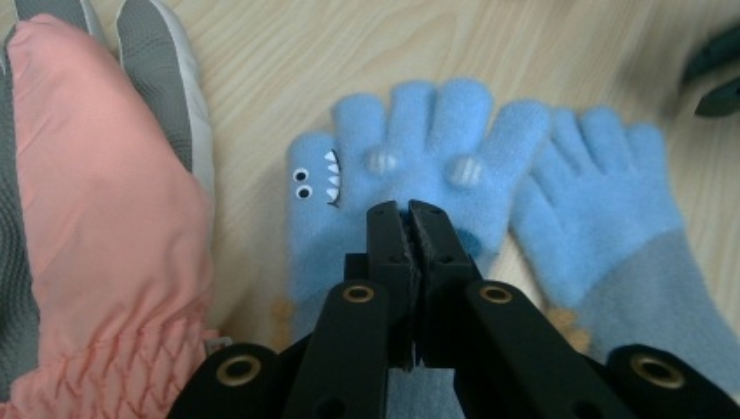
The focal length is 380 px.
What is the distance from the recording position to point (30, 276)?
0.321 ft

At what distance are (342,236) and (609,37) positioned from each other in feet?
0.70

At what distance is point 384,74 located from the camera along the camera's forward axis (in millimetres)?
188

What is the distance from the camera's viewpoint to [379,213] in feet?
0.33

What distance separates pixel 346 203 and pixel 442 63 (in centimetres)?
11.7

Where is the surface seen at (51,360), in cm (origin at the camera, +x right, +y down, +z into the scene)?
(-7.6, 3.6, 9.0)

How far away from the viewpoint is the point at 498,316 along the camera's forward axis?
6.4 centimetres

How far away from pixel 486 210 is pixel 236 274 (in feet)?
0.31

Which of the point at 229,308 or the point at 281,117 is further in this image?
the point at 281,117

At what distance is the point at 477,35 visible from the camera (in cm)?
20.6

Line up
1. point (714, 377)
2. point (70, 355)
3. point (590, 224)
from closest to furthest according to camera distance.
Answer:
point (70, 355), point (714, 377), point (590, 224)

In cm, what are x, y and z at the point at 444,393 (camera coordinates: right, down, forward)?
(1.7, 4.3, 8.9)

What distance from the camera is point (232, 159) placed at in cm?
16.1

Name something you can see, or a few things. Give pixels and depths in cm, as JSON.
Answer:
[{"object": "blue monster glove", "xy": [402, 164], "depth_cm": 12.0}, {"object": "pink glove", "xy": [105, 227], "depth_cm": 9.8}]

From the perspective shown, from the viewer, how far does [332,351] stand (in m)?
0.06

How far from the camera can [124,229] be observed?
0.322ft

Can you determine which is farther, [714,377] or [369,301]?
[714,377]

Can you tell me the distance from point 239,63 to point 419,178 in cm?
11.6
